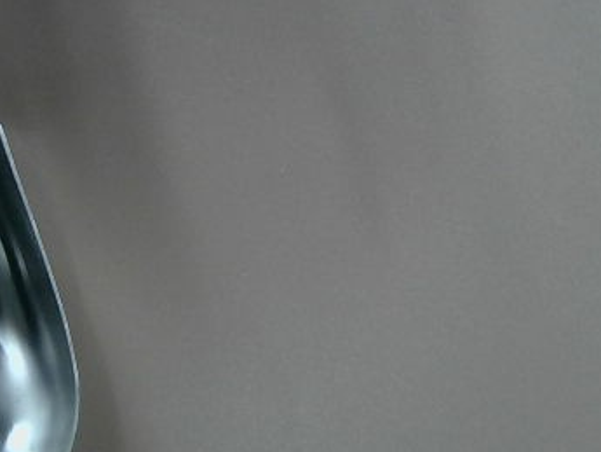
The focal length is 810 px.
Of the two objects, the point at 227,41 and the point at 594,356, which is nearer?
the point at 227,41

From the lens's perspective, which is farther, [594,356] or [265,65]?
[594,356]

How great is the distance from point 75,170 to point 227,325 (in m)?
0.08

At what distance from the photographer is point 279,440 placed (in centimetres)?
29.4

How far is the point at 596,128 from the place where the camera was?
0.29m

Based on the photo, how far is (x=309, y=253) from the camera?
0.29 meters

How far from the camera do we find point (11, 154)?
0.27 meters

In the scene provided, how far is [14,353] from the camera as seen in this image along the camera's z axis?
256mm

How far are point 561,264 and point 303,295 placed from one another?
0.311ft

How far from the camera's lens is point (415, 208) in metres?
0.29

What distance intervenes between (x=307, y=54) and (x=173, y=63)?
0.05 meters

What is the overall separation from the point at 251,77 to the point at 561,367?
0.509ft

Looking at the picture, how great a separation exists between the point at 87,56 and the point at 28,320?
92mm

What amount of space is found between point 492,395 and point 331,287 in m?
0.07

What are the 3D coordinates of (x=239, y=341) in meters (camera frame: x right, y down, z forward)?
(-0.022, 0.042, 0.289)

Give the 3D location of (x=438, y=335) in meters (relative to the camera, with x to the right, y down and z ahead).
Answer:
(0.050, 0.040, 0.296)

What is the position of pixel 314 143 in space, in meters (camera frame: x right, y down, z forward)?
(0.005, -0.029, 0.285)

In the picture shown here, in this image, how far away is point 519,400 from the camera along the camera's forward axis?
30.1cm

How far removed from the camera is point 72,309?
0.28m

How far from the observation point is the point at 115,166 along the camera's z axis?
28.0 centimetres
